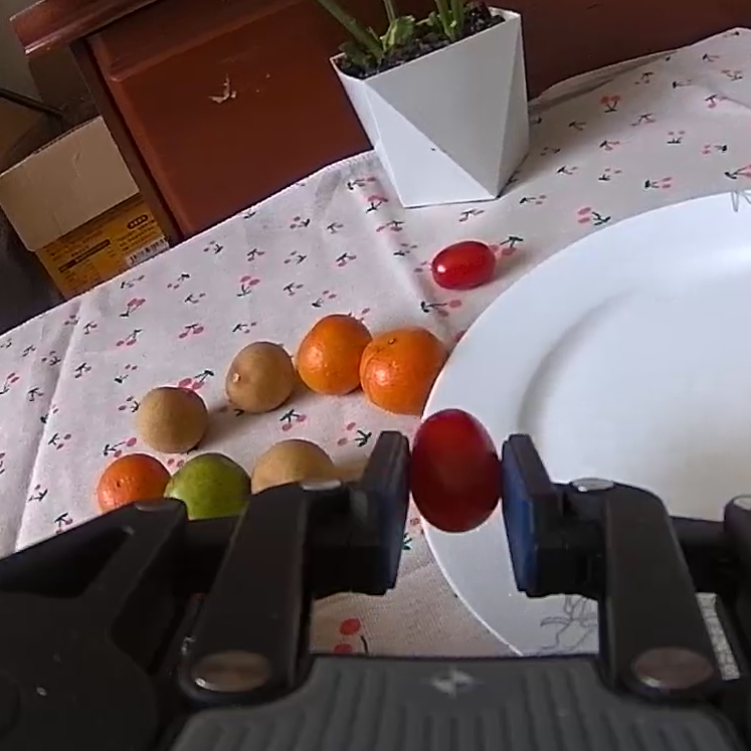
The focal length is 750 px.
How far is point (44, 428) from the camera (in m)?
0.326
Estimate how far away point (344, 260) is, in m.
0.378
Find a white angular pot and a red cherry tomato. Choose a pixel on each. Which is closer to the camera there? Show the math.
White angular pot: at (446, 118), depth ≈ 35.8 cm
Red cherry tomato: at (451, 453), depth ≈ 13.0 cm
Compare the depths: 13.0 < 35.8
Closer to the camera: red cherry tomato
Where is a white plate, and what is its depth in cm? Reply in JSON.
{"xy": [641, 354], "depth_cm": 24.6}
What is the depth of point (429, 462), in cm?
13.0
